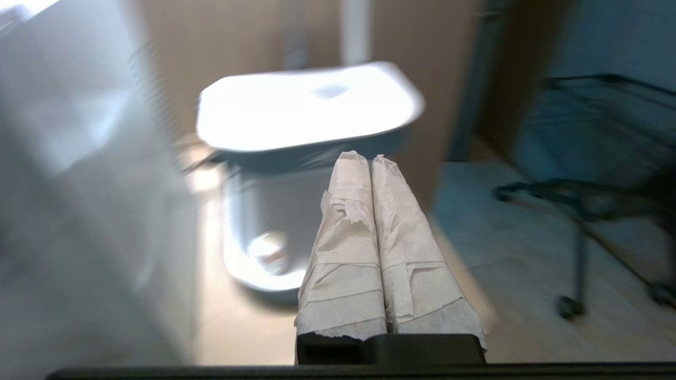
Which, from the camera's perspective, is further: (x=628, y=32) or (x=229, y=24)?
(x=628, y=32)

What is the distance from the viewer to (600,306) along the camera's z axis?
5.118ft

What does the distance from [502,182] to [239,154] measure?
195.6cm

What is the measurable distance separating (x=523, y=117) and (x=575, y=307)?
111.0 cm

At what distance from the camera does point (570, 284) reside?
1.632 m

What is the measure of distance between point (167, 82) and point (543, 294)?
1731 millimetres

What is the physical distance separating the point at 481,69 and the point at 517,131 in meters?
0.488

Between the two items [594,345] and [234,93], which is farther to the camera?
[594,345]

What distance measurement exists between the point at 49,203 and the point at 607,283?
207.9 cm

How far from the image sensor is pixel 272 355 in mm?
507

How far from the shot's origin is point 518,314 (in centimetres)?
152.9

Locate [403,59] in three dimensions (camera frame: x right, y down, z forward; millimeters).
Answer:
(179, -373, 964)

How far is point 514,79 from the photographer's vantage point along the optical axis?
2.014 meters

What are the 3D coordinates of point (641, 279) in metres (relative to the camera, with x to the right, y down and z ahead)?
(1.448, 0.417, 1.647)

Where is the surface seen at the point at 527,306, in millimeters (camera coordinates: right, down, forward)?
(850, 518, 1554)

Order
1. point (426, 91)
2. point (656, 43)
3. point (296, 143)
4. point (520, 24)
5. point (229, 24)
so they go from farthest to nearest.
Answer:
1. point (520, 24)
2. point (656, 43)
3. point (426, 91)
4. point (229, 24)
5. point (296, 143)

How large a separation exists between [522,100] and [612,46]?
52.1 cm

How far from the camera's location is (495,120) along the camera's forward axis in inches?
88.61

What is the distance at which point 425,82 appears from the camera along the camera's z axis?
1.035 m

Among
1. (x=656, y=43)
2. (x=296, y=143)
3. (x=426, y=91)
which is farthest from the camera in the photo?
(x=656, y=43)

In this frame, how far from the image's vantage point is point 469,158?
7.268 ft

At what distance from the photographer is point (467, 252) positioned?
173.8cm

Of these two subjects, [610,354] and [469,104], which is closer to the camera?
[610,354]
